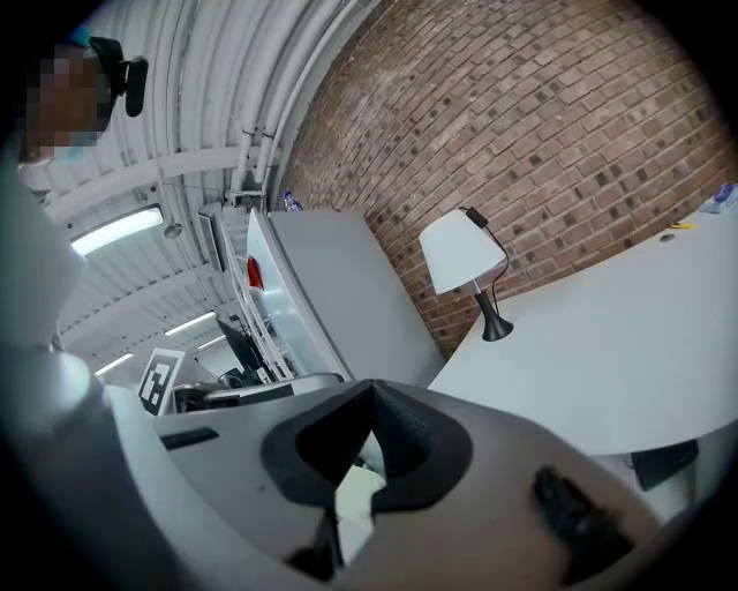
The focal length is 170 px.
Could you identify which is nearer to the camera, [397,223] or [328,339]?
[328,339]

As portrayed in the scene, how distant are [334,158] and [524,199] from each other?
3.618ft

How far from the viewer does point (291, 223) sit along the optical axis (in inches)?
25.18

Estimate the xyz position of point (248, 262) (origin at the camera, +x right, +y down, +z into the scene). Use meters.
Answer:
(-0.565, -0.150, 0.699)

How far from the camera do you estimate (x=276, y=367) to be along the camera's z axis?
64.96 inches

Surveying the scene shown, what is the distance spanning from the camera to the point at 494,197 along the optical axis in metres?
0.539

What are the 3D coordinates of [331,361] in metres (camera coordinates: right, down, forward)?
(-0.131, 0.218, 0.544)

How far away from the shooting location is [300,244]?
63.3 cm

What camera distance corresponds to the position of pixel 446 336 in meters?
0.905

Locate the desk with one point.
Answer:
(600, 345)

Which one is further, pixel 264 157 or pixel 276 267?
pixel 264 157

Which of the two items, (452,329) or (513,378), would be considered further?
(452,329)

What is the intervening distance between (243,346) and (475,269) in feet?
8.420

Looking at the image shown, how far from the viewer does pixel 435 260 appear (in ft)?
1.437

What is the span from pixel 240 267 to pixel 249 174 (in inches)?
43.33

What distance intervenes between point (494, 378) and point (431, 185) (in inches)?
30.08

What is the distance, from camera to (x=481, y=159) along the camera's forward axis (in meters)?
0.508

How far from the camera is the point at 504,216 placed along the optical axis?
1.770 feet
